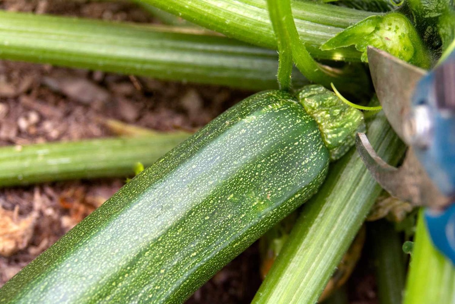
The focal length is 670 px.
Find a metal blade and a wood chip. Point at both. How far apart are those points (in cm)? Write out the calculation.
Metal blade: at (393, 86), depth ≈ 28.6 cm
Wood chip: at (79, 89), depth ≈ 45.5 cm
Offset in the image plane ≈ 17.3 cm
Depth offset = 45.5 − 28.6 = 16.9 cm
Distance = √(offset in the image plane² + depth offset²) = √(17.3² + 16.9²) = 24.2 cm
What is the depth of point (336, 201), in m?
0.343
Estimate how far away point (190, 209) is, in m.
0.311
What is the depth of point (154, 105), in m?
0.464
